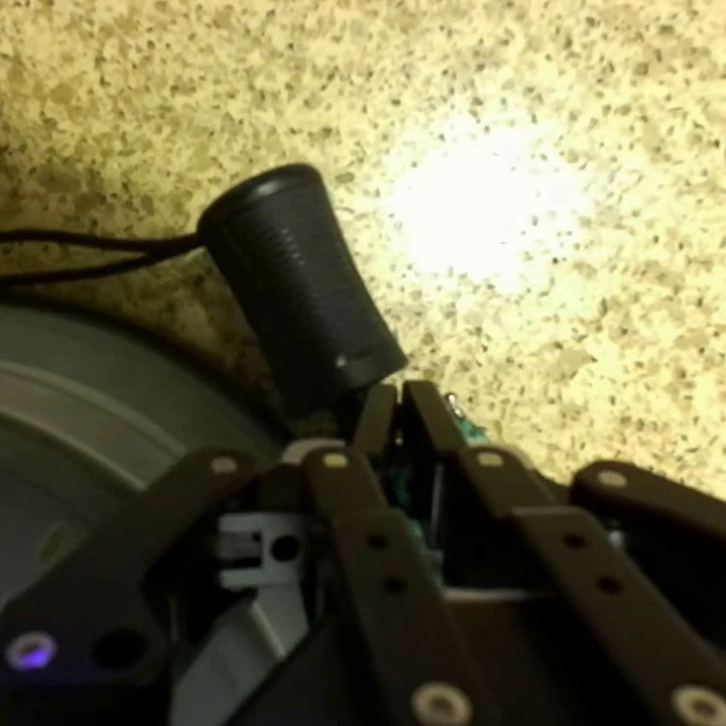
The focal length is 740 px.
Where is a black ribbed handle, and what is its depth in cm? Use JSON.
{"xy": [270, 235], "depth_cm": 17.4}
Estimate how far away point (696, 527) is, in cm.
10.8
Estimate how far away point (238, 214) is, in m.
0.175
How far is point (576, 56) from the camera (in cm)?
21.2
